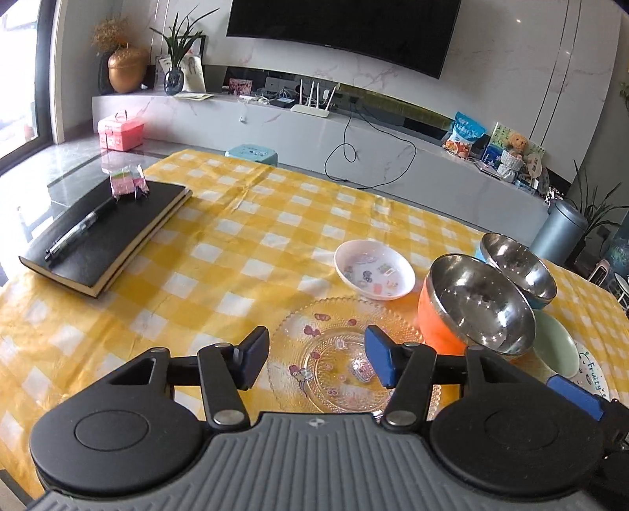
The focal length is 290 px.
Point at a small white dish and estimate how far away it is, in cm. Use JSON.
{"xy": [374, 269], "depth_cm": 34.2}
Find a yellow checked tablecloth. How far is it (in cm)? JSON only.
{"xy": [236, 256], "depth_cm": 31.4}
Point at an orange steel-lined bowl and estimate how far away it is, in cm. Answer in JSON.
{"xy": [478, 307], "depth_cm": 26.6}
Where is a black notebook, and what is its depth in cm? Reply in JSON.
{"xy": [106, 232], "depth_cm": 26.3}
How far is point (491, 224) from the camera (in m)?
1.46
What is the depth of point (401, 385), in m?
0.07
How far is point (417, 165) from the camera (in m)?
1.38
